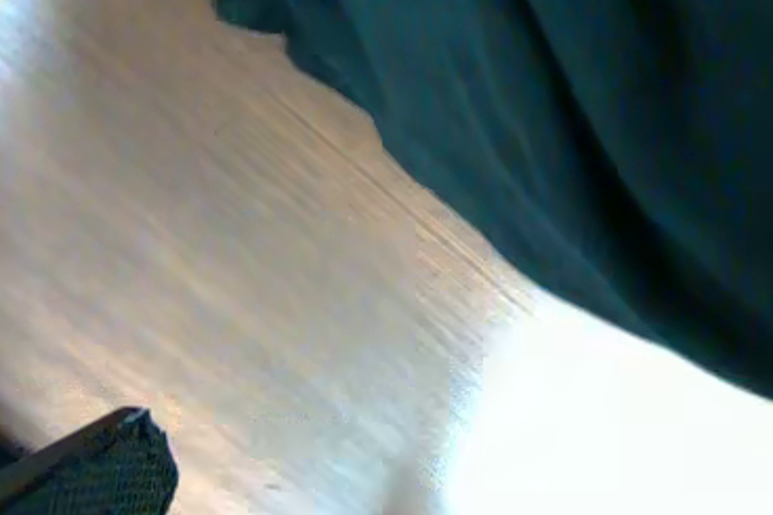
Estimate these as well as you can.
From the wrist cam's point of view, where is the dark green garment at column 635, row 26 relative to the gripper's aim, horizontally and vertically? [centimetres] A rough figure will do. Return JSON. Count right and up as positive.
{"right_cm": 6, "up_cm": 2}
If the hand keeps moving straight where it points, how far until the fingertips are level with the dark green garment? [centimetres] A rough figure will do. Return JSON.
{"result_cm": 21}
